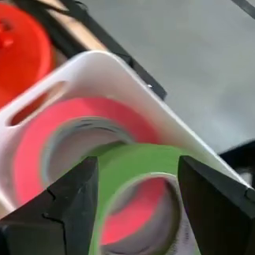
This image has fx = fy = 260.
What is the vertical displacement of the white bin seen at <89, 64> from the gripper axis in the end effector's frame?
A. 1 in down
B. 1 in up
B
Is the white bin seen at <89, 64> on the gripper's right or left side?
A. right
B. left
B
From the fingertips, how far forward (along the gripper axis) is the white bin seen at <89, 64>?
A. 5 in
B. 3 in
A
